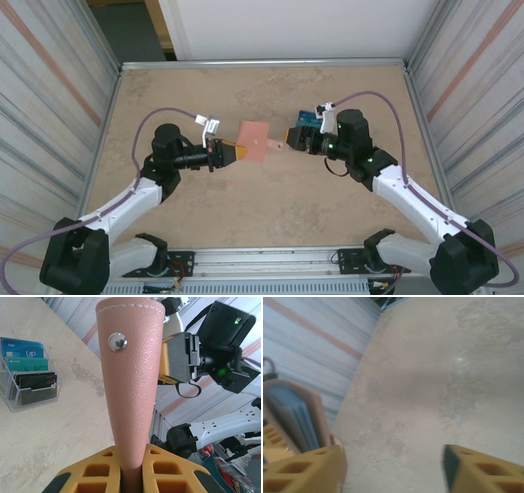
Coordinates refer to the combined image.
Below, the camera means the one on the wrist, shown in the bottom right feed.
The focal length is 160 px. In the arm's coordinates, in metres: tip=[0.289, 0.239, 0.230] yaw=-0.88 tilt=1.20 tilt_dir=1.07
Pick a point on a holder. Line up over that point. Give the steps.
Holder: at (318, 415)
Where the gripper would land: (502, 479)
Offset right in the picture ≈ -0.053 m
Offset up in the picture ≈ 0.031 m
Picture right, in the arm's axes = (cos(yaw), sin(yaw)) = (cos(-0.88), sin(-0.88)) = (0.637, -0.771)
Picture up, in the arm's axes = (-sin(yaw), cos(yaw)) = (0.771, 0.637)
Move = offset right * picture right + offset up * picture up = -0.053 * (0.637, -0.771) + 0.031 * (0.771, 0.637) = (-0.010, 0.061) m
Target = tip + move = (0.289, 0.239) + (-0.010, 0.061) = (0.279, 0.300) m
Distance to move = sqrt((-0.010)^2 + 0.061^2) = 0.062 m
Lined up before moving (within 0.02 m)? 0.062 >= 0.02, so no
